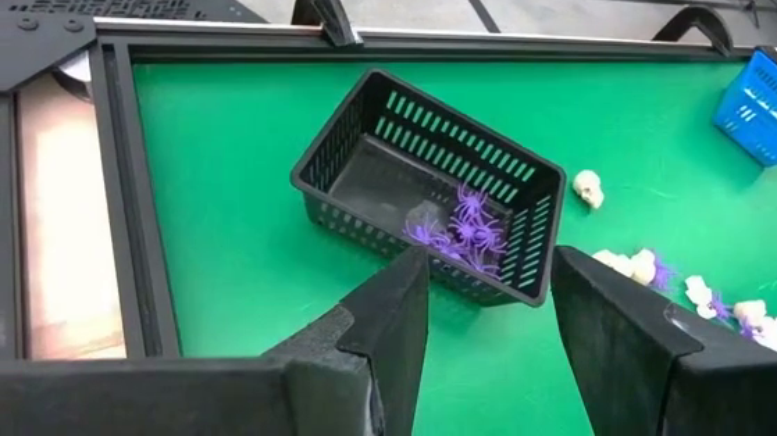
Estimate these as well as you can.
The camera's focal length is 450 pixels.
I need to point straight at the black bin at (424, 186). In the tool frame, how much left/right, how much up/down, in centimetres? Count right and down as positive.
-2.9, 5.8
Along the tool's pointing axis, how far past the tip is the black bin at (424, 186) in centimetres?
22.3
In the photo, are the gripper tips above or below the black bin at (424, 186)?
below
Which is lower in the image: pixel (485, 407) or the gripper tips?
pixel (485, 407)
